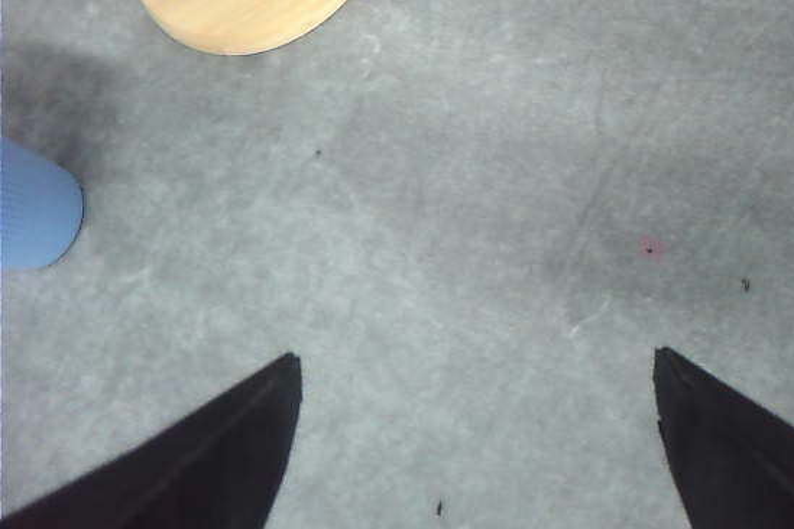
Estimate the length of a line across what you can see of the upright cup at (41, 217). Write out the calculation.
Actual span ≈ 5.5 cm
Endpoints: (41, 156), (41, 266)
Span in pixels = 266 - 156 = 110 px
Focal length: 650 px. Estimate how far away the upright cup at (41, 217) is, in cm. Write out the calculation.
Distance from the camera = focal length × actual span / span in pixels = 650 × 5.5 / 110 = 32.5 cm
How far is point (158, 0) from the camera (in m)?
0.336
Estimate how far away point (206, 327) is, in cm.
30.6
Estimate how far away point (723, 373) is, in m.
0.246
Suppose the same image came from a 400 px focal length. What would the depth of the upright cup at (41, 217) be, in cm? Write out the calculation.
Distance from the camera = focal length × actual span / span in pixels = 400 × 5.5 / 110 = 20.0 cm
